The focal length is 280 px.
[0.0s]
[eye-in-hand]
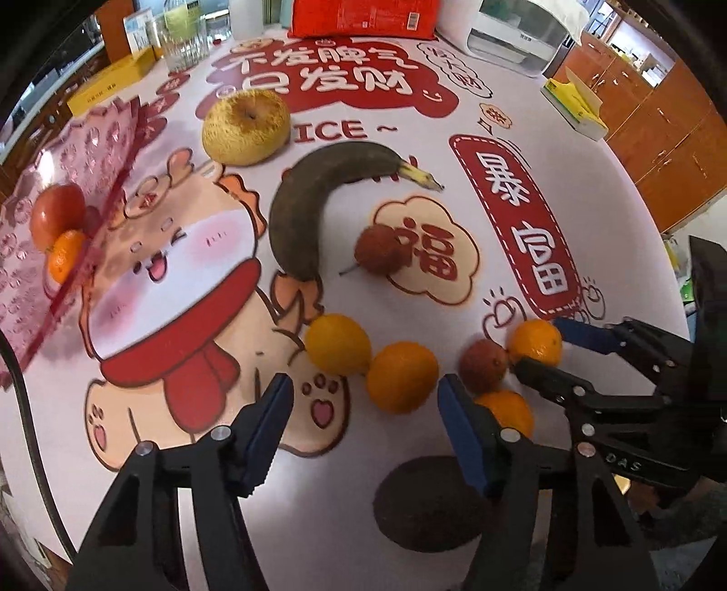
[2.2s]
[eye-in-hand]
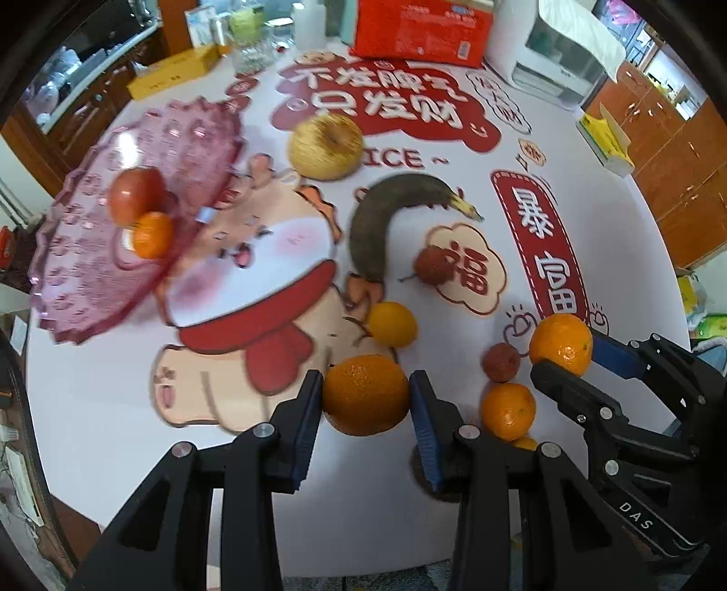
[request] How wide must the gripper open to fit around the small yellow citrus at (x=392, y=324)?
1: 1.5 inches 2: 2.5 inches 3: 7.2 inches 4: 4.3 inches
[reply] 1: 1.5 inches
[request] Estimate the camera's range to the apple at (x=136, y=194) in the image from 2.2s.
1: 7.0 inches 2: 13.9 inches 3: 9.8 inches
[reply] 1: 7.0 inches
